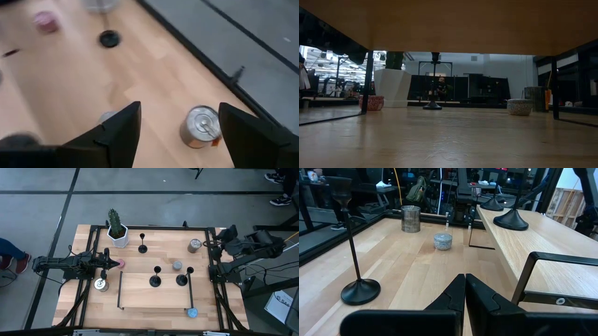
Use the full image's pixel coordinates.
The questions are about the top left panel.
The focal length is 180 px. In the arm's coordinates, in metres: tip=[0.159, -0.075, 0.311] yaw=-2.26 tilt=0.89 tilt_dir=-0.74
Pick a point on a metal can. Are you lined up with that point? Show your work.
Metal can: pixel (201, 125)
Going straight down, the gripper lands at: (160, 162)
Error right in the picture ≈ 0.078 m
Error up in the picture ≈ 0.062 m
Picture right, in the arm's axes = (cos(yaw), sin(yaw)) = (cos(-2.26), sin(-2.26)) = (-0.636, -0.772)
Picture up, in the arm's axes = (-sin(yaw), cos(yaw)) = (0.772, -0.636)
Move = error right * picture right + error up * picture up = 0.078 * (-0.636, -0.772) + 0.062 * (0.772, -0.636) = (-0.002, -0.100) m
New position = tip + move = (0.159, -0.075) + (-0.002, -0.100) = (0.157, -0.175) m
Length of the move = sqrt((-0.002)^2 + (-0.100)^2) = 0.100 m
Lined up (within 0.02 m)? 0.100 >= 0.02, so no
